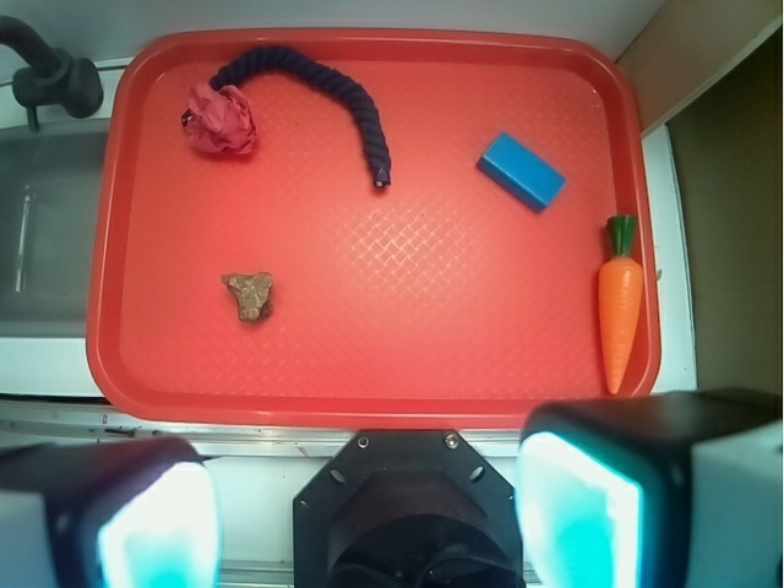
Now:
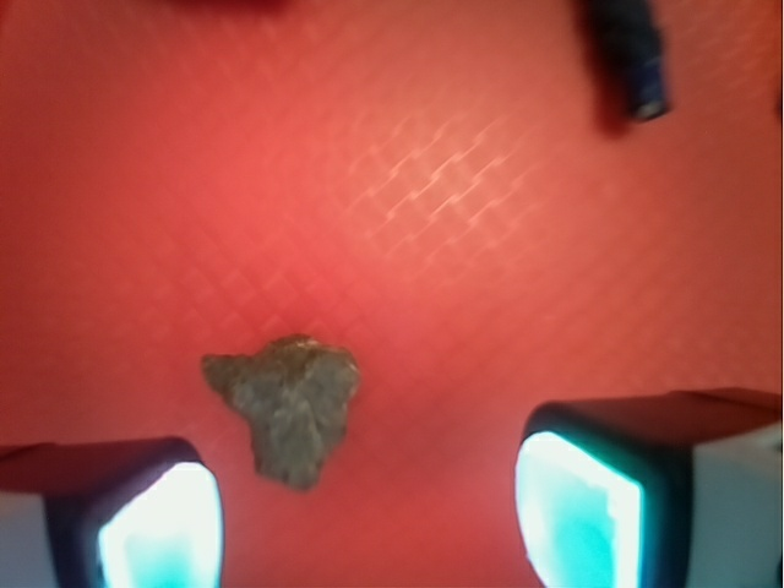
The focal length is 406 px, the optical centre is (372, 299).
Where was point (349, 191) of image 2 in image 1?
[274, 224]
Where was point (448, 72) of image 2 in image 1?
[310, 180]
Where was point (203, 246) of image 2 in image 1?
[221, 248]
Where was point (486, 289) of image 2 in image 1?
[328, 257]
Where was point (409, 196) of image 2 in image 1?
[297, 225]
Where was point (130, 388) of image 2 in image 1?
[191, 303]
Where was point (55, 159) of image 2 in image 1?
[165, 219]
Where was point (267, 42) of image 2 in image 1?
[244, 174]
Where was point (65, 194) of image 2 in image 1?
[168, 231]
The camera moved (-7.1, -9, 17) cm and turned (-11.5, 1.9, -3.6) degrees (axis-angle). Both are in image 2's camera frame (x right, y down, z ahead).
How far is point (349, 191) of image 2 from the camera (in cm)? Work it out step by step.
Match in image 1: (274, 224)
Lens distortion: small
Corrected for the turn = (274, 224) rotated by (11.5, -1.9, 3.6) degrees = (261, 127)
Parallax in x = 261 - 349 = -88 px
Pixels from centre = 261 - 372 = -111 px
Depth = (focal length * move right - pixels from centre * move ahead) / parallax = (406 * (-7.1) - (-111) * 17) / (-88) = (-2882.6 - (-1887)) / (-88) = -995.6 / (-88) = 11.3 cm
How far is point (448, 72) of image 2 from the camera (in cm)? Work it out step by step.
Match in image 1: (310, 180)
Lens distortion: small
Corrected for the turn = (310, 180) rotated by (11.5, -1.9, 3.6) degrees = (301, 79)
Parallax in x = 301 - 448 = -147 px
Pixels from centre = 301 - 372 = -71 px
Depth = (focal length * move right - pixels from centre * move ahead) / parallax = (406 * (-7.1) - (-71) * 17) / (-147) = (-2882.6 - (-1207)) / (-147) = -1675.6 / (-147) = 11.4 cm
